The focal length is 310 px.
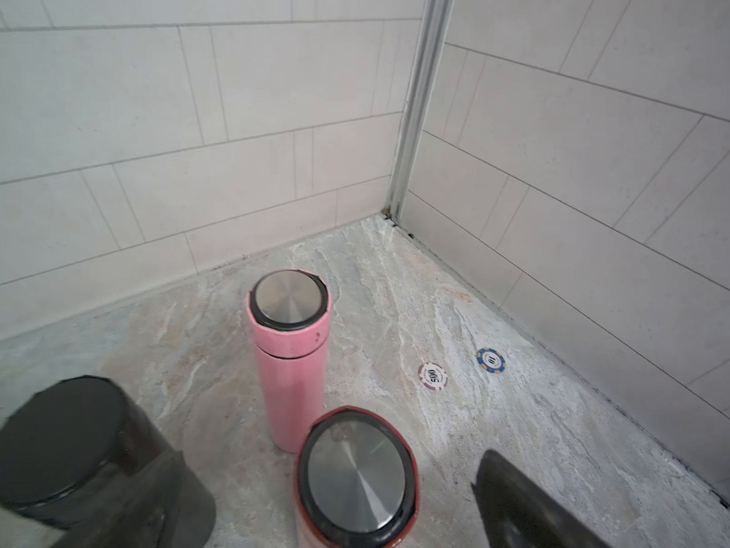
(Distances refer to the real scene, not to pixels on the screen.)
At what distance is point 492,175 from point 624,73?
18.4 centimetres

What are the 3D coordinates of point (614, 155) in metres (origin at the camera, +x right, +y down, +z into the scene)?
(0.303, -0.136, 0.422)

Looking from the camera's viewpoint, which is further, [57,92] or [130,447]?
[57,92]

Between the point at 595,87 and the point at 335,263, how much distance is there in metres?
0.416

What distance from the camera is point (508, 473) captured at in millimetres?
81

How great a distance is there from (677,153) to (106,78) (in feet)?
2.093

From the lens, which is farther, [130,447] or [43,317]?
[43,317]

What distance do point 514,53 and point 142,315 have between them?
2.145 feet

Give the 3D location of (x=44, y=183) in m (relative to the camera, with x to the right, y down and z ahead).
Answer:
(-0.391, -0.104, 0.333)

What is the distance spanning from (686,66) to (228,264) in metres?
0.625

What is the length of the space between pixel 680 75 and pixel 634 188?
10.8cm

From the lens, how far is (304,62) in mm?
450

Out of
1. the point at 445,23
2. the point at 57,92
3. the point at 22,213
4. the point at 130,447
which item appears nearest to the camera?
the point at 130,447

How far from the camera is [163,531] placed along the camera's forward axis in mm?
70

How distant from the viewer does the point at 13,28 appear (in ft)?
0.860

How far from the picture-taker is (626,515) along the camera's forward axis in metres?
0.359

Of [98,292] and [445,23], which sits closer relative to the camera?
[98,292]

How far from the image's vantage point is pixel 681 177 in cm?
38.4

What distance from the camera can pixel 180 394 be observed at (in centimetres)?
36.4

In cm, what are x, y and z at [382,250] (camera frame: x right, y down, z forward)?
(3.0, -4.1, 61.4)

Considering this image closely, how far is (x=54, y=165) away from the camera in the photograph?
1.084 ft

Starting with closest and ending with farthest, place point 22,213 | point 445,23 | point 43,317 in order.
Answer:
point 22,213 → point 43,317 → point 445,23

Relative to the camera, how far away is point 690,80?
360 mm
